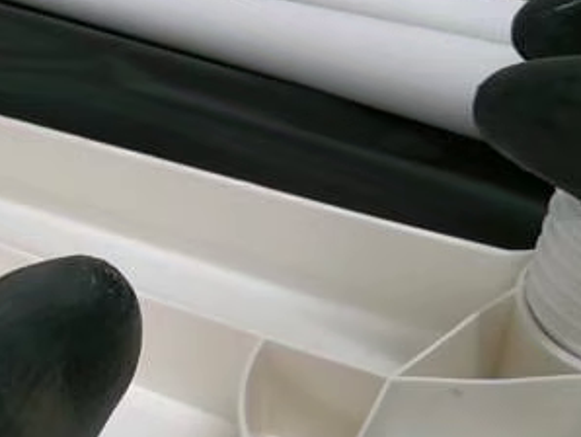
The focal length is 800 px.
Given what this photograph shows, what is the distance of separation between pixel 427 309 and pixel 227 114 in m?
0.16

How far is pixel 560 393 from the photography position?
0.17 metres

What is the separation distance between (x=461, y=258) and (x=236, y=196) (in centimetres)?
7.2

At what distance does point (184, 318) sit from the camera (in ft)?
0.65

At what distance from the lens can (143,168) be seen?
0.26m

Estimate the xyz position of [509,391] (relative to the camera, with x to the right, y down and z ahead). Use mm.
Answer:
(49, 39, 176)

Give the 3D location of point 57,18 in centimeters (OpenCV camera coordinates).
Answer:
(-13.1, -11.3, 44.9)

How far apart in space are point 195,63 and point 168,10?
0.03m

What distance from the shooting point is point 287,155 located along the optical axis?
330 millimetres

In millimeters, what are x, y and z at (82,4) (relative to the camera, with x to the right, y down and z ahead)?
(-113, -116, 434)

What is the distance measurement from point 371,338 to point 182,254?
2.84 inches

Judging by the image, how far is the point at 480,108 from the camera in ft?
0.54

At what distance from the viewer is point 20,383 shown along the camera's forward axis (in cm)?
6.9

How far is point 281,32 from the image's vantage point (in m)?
0.37

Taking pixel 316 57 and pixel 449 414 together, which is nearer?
pixel 449 414

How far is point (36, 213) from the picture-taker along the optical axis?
0.29 meters

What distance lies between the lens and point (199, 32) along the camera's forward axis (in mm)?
395

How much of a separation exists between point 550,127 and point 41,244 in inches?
7.41

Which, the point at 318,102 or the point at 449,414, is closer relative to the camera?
the point at 449,414
